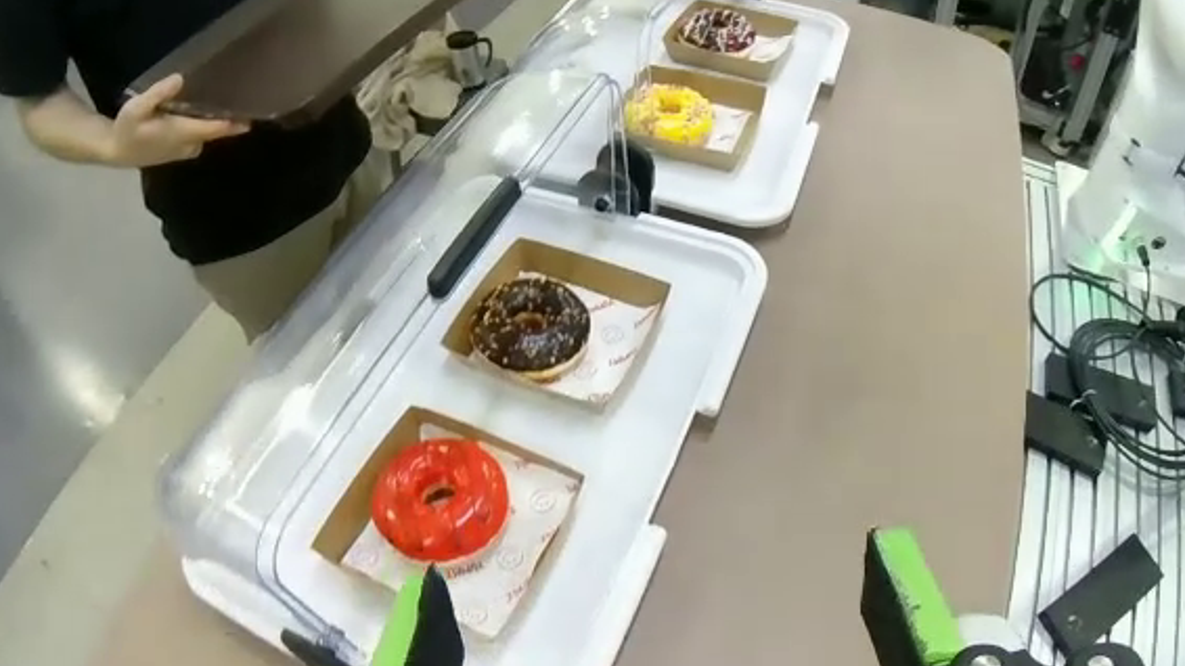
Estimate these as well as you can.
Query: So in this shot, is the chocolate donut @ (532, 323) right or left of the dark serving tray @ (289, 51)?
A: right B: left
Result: A
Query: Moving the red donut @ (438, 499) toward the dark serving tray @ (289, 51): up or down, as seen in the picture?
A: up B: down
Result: A
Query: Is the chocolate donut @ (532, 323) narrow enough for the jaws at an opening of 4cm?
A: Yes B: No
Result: B
